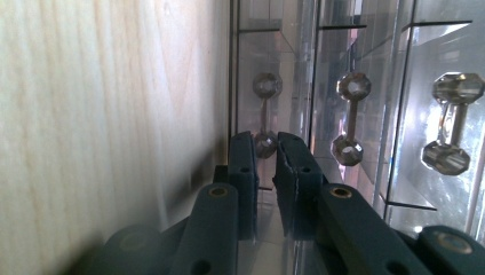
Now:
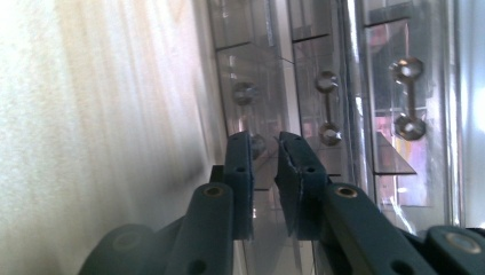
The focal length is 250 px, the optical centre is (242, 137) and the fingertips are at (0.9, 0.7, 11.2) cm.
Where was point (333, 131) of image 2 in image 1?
[354, 148]
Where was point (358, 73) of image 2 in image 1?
[394, 82]
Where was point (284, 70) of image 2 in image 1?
[310, 63]
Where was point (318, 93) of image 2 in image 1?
[343, 98]
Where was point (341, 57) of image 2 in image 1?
[379, 59]
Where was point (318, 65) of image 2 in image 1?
[350, 64]
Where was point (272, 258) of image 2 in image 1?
out of view
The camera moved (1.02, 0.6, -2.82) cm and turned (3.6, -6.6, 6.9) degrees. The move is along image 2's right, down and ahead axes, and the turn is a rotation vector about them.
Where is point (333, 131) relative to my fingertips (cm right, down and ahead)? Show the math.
Match in image 1: (354, 148)
Lens distortion: small
Corrected for the turn = (354, 148) rotated by (-3.6, 6.6, -6.9) degrees = (393, 149)
Parallax in x = 393 - 333 = 60 px
Pixels from centre = 393 - 242 = 151 px
Depth = (focal length * move right - pixels from centre * move ahead) / parallax = (250 * 1.02 - 151 * (-2.82)) / 60 = (255 - (-425.82)) / 60 = 680.82 / 60 = 11.3 cm
Right of the camera = (x - centre x) * depth / focal length = (333 - 242) * 11.3 / 250 = 4.1 cm
Down from the camera = (y - centre y) * depth / focal length = (131 - 137) * 11.3 / 250 = -0.3 cm
Offset = (right, down, depth) - fingertips = (4.1, -0.3, 11.3) - (0.9, 0.7, 11.2) = (3.2, -1.0, 0.1) cm
Between the fingers? maybe
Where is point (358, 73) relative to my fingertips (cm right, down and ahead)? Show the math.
Match in image 1: (394, 82)
Lens distortion: small
Corrected for the turn = (394, 82) rotated by (-3.6, 6.6, -6.9) degrees = (426, 74)
Parallax in x = 426 - 358 = 68 px
Pixels from centre = 426 - 242 = 184 px
Depth = (focal length * move right - pixels from centre * move ahead) / parallax = (250 * 1.02 - 184 * (-2.82)) / 68 = (255 - (-518.88)) / 68 = 773.88 / 68 = 11.4 cm
Right of the camera = (x - centre x) * depth / focal length = (358 - 242) * 11.4 / 250 = 5.3 cm
Down from the camera = (y - centre y) * depth / focal length = (73 - 137) * 11.4 / 250 = -2.9 cm
Offset = (right, down, depth) - fingertips = (5.3, -2.9, 11.4) - (0.9, 0.7, 11.2) = (4.4, -3.6, 0.2) cm
Between the fingers? no
